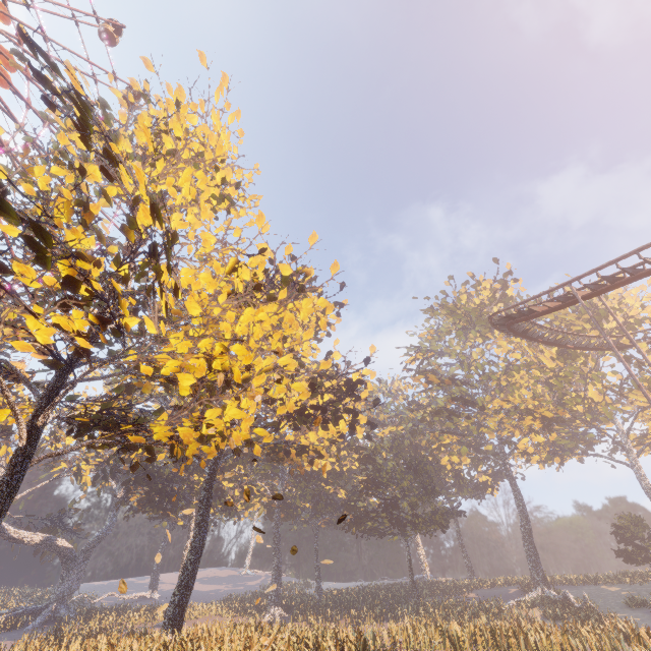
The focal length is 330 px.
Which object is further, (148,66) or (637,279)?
(637,279)

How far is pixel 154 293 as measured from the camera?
5.87 meters

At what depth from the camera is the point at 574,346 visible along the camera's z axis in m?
32.2

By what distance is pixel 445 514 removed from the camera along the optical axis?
40.5m

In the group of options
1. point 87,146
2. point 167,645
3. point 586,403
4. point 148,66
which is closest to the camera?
point 87,146

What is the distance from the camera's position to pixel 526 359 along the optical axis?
40.0m

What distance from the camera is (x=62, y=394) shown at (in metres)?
8.65

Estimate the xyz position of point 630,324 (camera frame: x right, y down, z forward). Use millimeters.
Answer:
(35156, -59, 37562)

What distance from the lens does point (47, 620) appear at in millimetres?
39500

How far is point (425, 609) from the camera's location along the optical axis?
108 feet

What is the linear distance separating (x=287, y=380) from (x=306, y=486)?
40440mm

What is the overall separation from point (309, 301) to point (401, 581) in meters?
56.9

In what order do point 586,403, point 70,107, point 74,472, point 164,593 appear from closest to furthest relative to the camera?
1. point 70,107
2. point 586,403
3. point 74,472
4. point 164,593

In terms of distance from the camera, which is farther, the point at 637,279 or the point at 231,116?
the point at 637,279

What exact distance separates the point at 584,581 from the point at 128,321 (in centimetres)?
5588

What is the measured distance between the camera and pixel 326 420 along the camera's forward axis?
2395 centimetres

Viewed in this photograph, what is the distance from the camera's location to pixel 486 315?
1927 inches

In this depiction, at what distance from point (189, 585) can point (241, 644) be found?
6.28m

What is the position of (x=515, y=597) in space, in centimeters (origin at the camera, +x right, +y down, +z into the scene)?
(2178, 3124, 3738)

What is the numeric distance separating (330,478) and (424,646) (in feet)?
113

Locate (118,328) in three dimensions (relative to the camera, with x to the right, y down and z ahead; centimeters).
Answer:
(-499, 6, 784)

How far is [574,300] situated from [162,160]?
21.6 m

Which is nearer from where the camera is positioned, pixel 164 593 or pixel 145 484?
pixel 145 484
